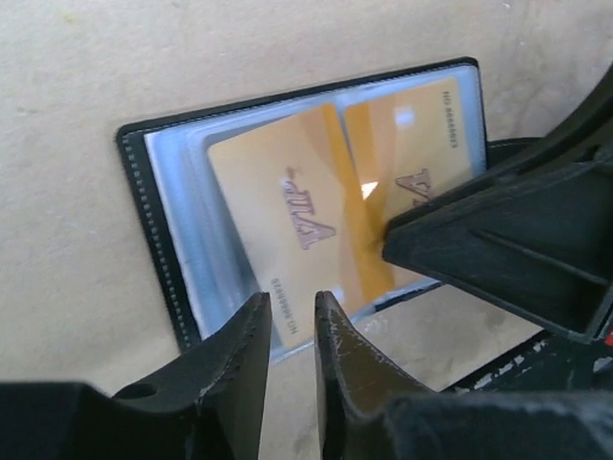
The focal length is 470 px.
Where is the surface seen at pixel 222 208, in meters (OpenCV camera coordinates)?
(-0.030, -0.008, 0.171)

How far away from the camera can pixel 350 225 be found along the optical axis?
19.1 centimetres

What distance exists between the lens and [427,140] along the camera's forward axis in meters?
0.199

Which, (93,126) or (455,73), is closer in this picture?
(93,126)

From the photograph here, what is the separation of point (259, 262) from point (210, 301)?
0.023 metres

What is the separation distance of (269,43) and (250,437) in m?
0.142

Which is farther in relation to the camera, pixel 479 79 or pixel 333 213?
pixel 479 79

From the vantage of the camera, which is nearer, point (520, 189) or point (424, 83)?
point (520, 189)

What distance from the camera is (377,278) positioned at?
20.2 cm

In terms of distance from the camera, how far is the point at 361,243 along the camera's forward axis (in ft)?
0.640

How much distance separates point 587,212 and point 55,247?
0.610 feet

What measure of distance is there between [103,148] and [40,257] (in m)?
0.043

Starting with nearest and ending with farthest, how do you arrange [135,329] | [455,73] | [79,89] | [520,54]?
[79,89] → [135,329] → [455,73] → [520,54]

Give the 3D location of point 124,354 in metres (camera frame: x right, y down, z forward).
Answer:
(-0.069, 0.047, 0.178)

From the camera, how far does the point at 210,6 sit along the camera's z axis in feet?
0.551

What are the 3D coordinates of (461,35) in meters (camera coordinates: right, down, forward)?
(0.072, -0.090, 0.211)

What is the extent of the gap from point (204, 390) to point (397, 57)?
171 millimetres

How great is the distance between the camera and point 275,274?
0.182 meters

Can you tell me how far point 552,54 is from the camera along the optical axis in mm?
233

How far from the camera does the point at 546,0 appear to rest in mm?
226

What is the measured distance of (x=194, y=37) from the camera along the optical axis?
0.168 m

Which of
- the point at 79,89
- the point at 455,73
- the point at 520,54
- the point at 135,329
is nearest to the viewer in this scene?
the point at 79,89

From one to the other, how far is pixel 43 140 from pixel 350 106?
0.111m
